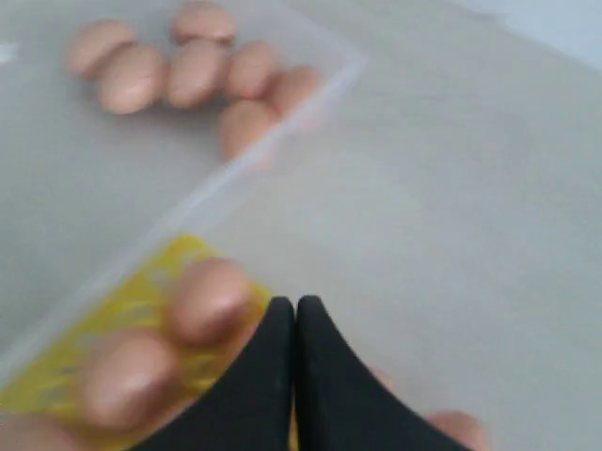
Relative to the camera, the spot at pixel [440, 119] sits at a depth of 38.6 centimetres.
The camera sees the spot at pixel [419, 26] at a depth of 44.7 centimetres.
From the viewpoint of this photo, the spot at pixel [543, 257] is 32.7 centimetres away.
